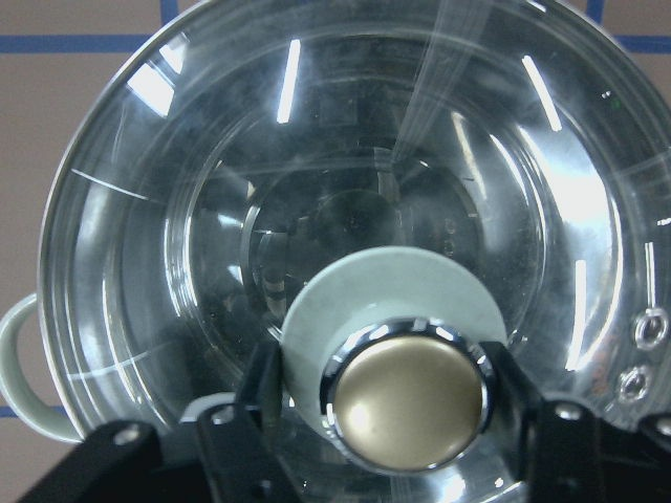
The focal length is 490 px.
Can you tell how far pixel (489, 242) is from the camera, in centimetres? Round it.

27 centimetres

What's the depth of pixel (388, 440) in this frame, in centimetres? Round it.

13 centimetres

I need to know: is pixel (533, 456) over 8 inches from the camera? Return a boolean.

false

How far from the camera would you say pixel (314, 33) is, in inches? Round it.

8 inches

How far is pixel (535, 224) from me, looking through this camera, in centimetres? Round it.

24 centimetres

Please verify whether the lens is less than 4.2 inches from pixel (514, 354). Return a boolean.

false

